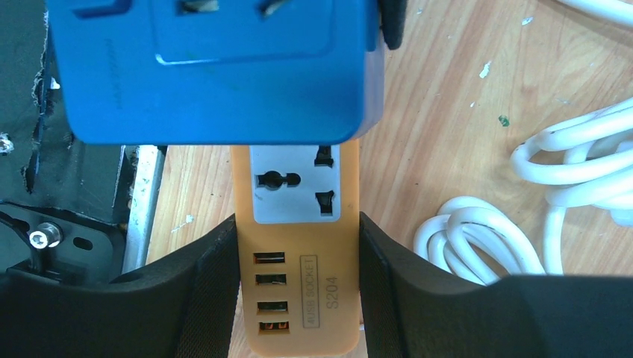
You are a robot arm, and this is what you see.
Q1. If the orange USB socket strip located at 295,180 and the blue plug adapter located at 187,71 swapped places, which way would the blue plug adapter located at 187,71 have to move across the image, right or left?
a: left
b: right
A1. b

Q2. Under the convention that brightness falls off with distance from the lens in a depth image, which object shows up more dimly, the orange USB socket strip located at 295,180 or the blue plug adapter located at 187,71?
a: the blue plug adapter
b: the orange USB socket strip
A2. b

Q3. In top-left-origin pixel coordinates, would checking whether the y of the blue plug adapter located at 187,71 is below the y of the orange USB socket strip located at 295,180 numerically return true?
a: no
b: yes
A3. b

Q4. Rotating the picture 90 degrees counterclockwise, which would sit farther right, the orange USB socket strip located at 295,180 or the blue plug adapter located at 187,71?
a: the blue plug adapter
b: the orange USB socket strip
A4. b

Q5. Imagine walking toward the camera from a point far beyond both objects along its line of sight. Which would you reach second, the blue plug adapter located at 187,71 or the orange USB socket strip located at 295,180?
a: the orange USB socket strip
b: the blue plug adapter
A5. b

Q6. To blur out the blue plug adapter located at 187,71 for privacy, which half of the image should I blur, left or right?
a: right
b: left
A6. b

